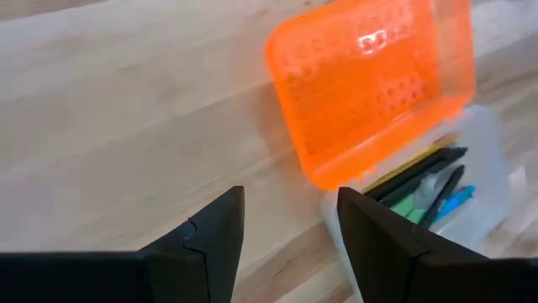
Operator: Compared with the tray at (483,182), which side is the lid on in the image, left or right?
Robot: left
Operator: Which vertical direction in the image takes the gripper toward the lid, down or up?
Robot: up
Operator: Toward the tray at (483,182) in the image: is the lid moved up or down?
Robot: down
